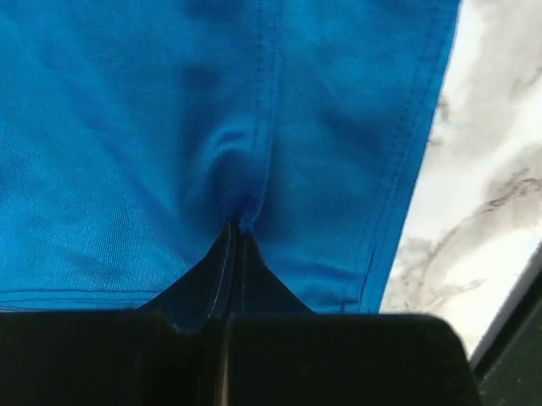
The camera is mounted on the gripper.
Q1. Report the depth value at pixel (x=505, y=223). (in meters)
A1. 0.16

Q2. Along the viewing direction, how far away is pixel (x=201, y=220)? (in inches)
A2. 6

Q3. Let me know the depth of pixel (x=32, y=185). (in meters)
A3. 0.14

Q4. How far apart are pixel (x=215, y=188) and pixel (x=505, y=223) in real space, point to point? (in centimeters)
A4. 12

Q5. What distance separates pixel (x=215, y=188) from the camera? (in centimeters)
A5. 14

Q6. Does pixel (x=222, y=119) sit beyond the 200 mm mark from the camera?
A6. no

